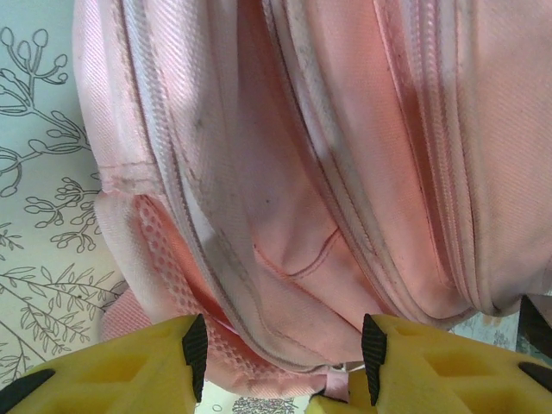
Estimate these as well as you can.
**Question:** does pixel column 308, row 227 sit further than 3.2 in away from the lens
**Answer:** yes

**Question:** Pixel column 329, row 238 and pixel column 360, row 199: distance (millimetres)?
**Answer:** about 21 mm

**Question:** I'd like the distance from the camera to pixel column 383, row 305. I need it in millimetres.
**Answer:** about 141 mm

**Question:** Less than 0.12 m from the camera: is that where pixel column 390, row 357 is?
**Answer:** yes

